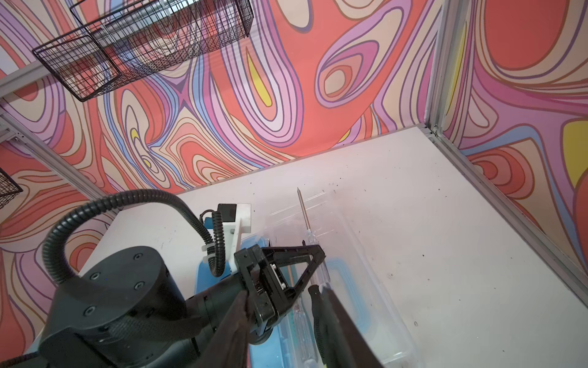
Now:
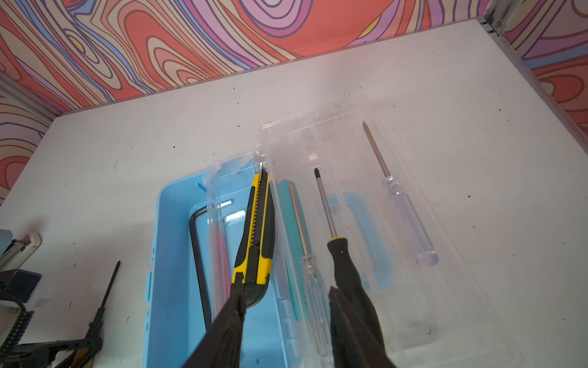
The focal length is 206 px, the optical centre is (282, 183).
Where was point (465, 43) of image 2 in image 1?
[411, 142]
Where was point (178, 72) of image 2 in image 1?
[211, 173]
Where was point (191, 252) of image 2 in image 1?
hidden
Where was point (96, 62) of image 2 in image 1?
[157, 172]
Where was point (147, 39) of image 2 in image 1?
[193, 156]
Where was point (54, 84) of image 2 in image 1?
[125, 188]
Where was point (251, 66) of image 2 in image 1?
[263, 165]
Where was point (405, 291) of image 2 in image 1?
[380, 335]
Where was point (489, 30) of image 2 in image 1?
[429, 132]
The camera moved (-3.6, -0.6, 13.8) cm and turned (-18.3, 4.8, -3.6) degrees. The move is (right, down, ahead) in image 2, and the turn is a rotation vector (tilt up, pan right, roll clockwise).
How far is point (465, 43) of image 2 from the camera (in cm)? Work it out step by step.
Match in image 1: (411, 142)
Lens distortion: small, but non-square pixels can throw off triangulation
Depth by eye ≈ 39.8 cm
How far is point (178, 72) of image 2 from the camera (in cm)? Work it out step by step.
Match in image 1: (211, 173)
Lens distortion: small, but non-square pixels can throw off triangulation
Depth by eye ≈ 55.3 cm
